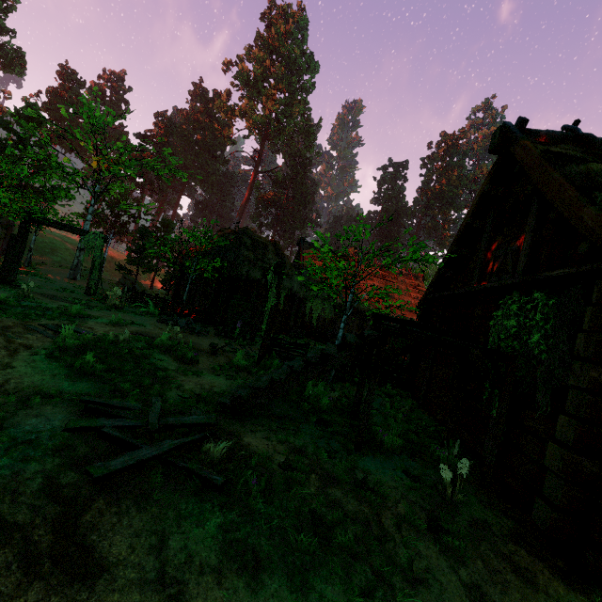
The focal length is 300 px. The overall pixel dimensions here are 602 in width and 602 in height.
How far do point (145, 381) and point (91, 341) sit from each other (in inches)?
87.5

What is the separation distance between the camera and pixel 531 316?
17.5 ft

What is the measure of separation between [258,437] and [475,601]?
3.10m

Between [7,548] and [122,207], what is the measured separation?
28.0 meters

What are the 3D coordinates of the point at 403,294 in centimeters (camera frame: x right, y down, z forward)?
(884, -53, 2608)

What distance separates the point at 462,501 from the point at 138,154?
54475 millimetres

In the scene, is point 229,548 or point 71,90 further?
point 71,90

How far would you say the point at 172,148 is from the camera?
54344 mm

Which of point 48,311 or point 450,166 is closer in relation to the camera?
point 48,311

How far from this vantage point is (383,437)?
18.3 feet

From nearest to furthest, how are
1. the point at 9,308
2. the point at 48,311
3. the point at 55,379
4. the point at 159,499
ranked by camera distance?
1. the point at 159,499
2. the point at 55,379
3. the point at 9,308
4. the point at 48,311

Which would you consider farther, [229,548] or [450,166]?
[450,166]

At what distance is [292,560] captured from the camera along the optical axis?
9.59 ft

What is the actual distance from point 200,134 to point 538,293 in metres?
66.3

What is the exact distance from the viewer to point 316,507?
11.6ft

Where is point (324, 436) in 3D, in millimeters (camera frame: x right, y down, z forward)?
(413, 2438, 5398)

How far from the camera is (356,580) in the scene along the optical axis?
9.48 ft

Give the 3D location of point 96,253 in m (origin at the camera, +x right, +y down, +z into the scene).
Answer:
(-12.00, -2.79, 17.66)

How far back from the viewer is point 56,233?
131 ft

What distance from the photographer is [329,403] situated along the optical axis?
22.0ft

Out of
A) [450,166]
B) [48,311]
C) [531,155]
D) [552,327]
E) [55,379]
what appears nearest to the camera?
[552,327]

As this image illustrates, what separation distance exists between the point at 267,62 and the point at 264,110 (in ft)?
26.1

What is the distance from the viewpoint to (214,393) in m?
5.98
